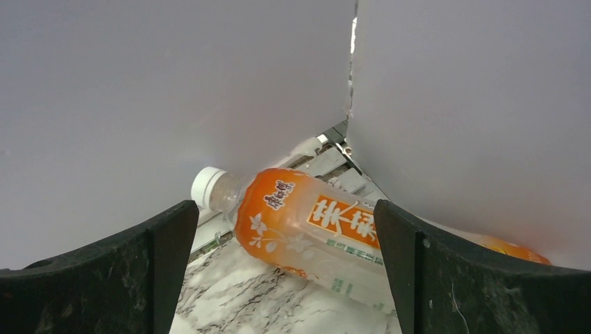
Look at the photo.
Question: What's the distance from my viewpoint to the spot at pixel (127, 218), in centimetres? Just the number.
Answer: 21.6

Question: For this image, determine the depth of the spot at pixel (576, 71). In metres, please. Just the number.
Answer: 0.118

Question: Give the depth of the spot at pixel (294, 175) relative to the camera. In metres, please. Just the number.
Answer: 0.189

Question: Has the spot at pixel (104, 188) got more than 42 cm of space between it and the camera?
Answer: No

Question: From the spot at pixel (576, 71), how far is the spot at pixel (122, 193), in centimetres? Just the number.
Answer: 24.5

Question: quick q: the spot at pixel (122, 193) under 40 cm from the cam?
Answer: Yes

